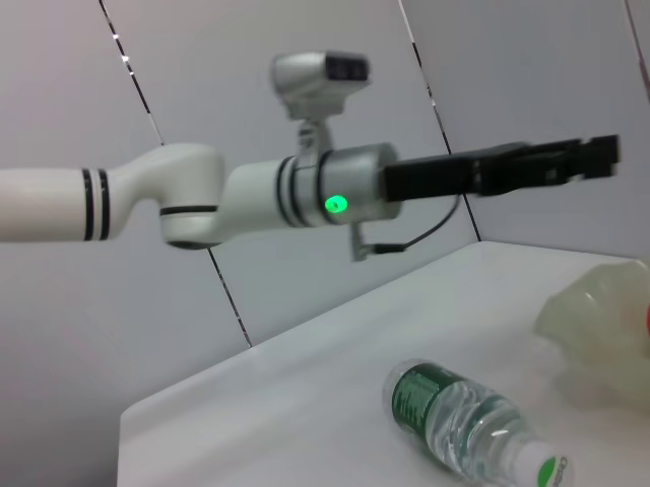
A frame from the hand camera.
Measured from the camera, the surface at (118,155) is 33 in away.
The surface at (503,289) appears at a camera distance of 30 in.
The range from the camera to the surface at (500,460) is 15 in.
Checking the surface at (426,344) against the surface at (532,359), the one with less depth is the surface at (532,359).
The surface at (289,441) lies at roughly 23 in from the camera.
